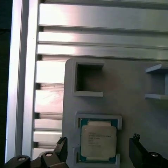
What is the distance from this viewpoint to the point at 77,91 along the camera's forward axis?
0.15 meters

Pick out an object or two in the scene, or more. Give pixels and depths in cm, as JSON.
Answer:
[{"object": "matte grey plastic fixture plate", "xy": [135, 105], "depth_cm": 18.1}, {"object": "ribbed aluminium slat table", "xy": [118, 18], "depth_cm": 19.1}]

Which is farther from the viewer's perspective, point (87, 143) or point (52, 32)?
point (52, 32)

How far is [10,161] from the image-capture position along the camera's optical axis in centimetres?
9.3

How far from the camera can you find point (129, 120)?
7.12 inches

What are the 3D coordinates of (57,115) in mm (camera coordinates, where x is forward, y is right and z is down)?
(191, -36, 44)

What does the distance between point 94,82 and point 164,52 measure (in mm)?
107

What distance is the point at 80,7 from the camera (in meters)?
0.19

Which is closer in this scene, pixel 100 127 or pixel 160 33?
pixel 100 127

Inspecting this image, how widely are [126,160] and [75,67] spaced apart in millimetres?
140

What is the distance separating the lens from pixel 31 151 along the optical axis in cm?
19.0

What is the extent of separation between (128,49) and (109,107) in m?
0.08

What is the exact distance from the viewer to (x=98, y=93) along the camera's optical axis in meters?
0.14

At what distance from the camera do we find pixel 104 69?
0.606 ft

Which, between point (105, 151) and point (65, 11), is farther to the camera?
point (65, 11)

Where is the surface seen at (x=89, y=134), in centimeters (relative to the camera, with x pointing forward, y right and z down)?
(16.5, 0.7, 6.0)

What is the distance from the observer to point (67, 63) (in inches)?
7.35

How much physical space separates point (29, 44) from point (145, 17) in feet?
0.54
